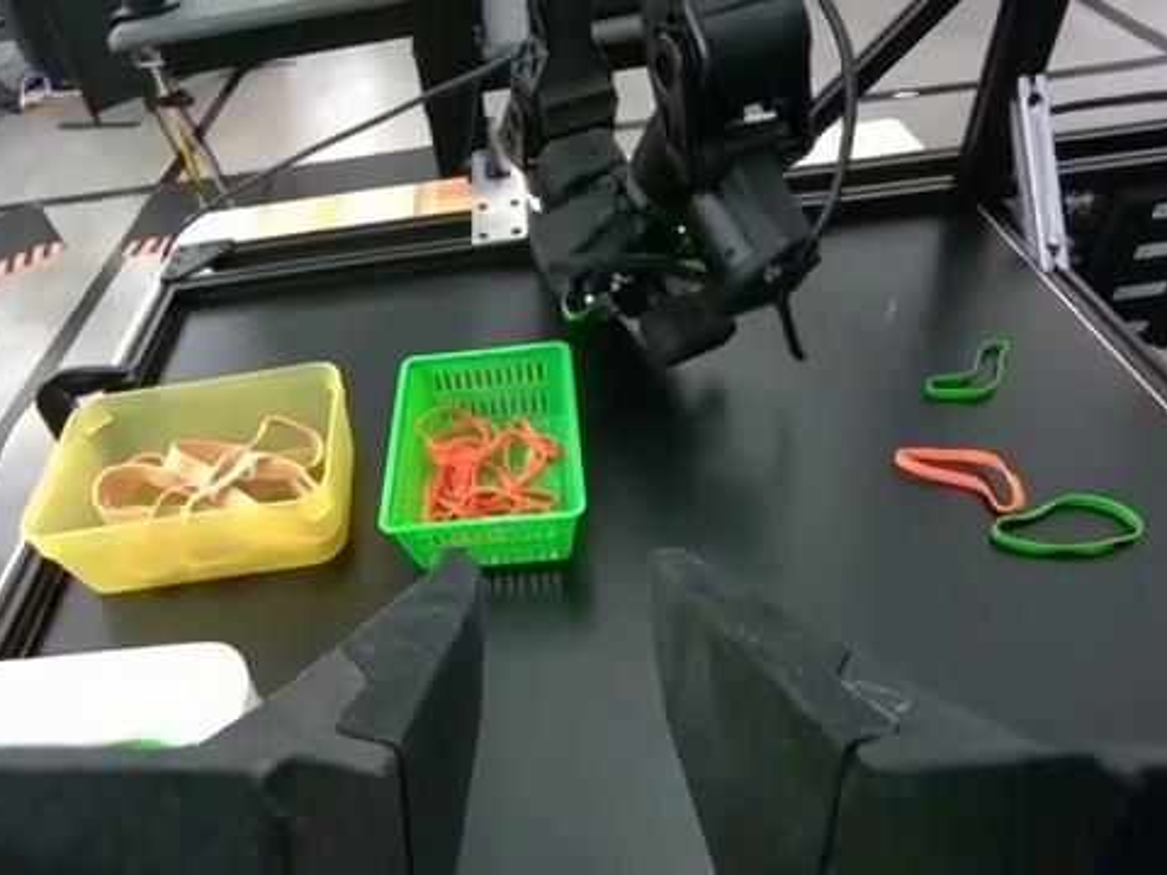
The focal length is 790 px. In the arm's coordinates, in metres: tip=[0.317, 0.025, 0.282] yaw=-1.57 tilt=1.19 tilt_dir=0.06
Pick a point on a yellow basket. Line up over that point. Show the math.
Yellow basket: pixel (278, 535)
Where the gripper would land: below the image
Gap right in the image: about -0.178 m
Gap up in the image: about 0.242 m
Image right, in the arm's axes = (cos(yaw), sin(yaw)) = (cos(-1.57), sin(-1.57)) = (0.001, -1.000)
Image up, in the arm's axes = (-sin(yaw), cos(yaw)) = (1.000, 0.001)
Move = gap right * image right + gap up * image up = -0.178 * (0.001, -1.000) + 0.242 * (1.000, 0.001) = (0.242, 0.178) m
Goal = tip + move = (0.317, 0.025) + (0.242, 0.178) = (0.559, 0.203) m
Length of the move = sqrt(0.242^2 + 0.178^2) = 0.300 m
Lined up to begin with (within 0.02 m)? 0.300 >= 0.02, so no
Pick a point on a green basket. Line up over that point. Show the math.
Green basket: pixel (509, 380)
Where the gripper would land: below the image
Gap right in the image: about -0.039 m
Gap up in the image: about 0.361 m
Image right, in the arm's axes = (cos(yaw), sin(yaw)) = (cos(-1.57), sin(-1.57)) = (0.001, -1.000)
Image up, in the arm's axes = (-sin(yaw), cos(yaw)) = (1.000, 0.001)
Move = gap right * image right + gap up * image up = -0.039 * (0.001, -1.000) + 0.361 * (1.000, 0.001) = (0.361, 0.039) m
Goal = tip + move = (0.317, 0.025) + (0.361, 0.039) = (0.678, 0.064) m
Length of the move = sqrt(0.361^2 + 0.039^2) = 0.363 m
Lined up to begin with (within 0.02 m)? 0.363 >= 0.02, so no
